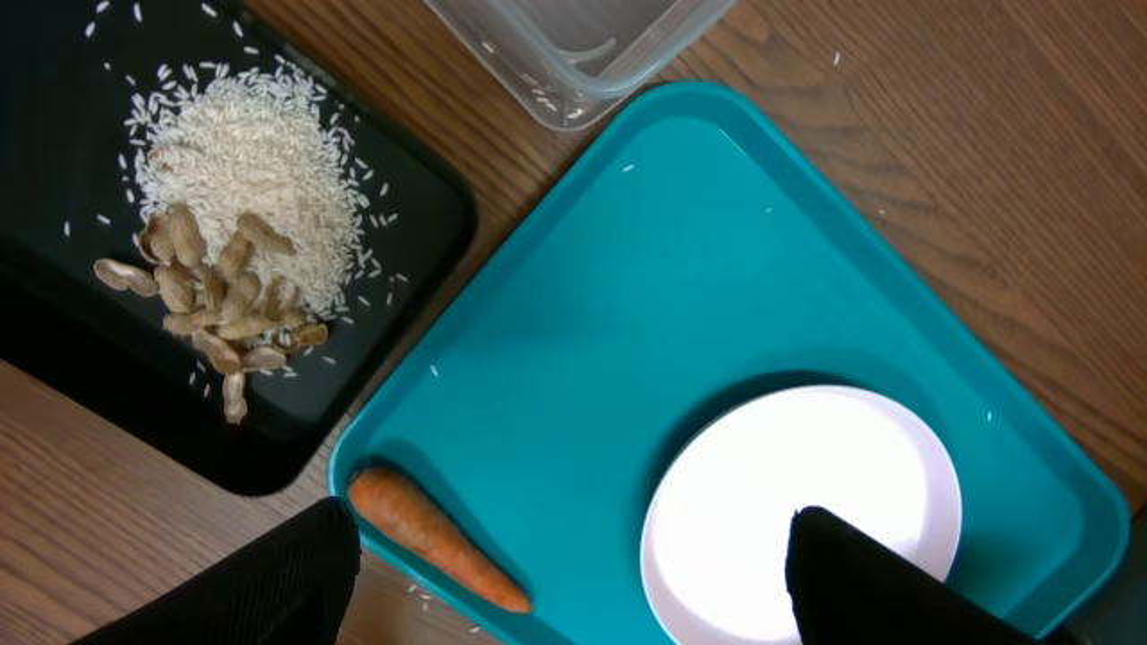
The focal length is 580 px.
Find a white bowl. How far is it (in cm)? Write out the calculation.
Position in the image: (827, 447)
Edges: (644, 578), (943, 447)
Apparent size = √((943 - 644)² + (578 - 447)²) = 326 px
Real size ≈ 18.4 cm
Distance from the camera = focal length · real size / apparent size = 580 · 18.4 / 326 = 32.7 cm
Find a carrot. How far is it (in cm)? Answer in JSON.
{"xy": [391, 504], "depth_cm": 29.8}
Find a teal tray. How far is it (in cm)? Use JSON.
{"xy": [694, 285], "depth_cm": 30.8}
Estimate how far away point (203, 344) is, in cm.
29.1
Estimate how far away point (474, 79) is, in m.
0.280
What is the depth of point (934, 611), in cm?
6.1
